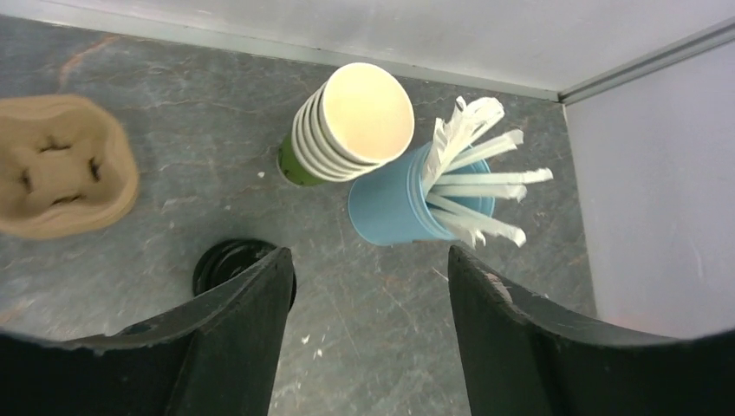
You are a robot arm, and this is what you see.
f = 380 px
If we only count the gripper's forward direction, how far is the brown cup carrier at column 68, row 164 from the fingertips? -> Close to 158 millimeters.
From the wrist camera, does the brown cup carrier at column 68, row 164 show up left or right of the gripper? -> Easy: left.
